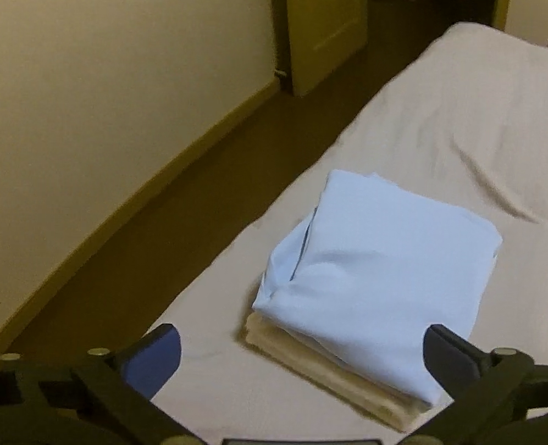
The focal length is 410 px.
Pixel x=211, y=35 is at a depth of 4.3 ft.
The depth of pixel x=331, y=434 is 1.3 ft.
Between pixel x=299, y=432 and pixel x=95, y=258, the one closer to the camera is pixel x=299, y=432.
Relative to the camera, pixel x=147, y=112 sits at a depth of 4.2 ft.
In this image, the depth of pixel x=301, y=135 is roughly 5.3 ft.
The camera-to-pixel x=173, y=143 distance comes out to 4.7 ft.
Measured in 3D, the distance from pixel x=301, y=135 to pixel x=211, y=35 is 1.8 ft.
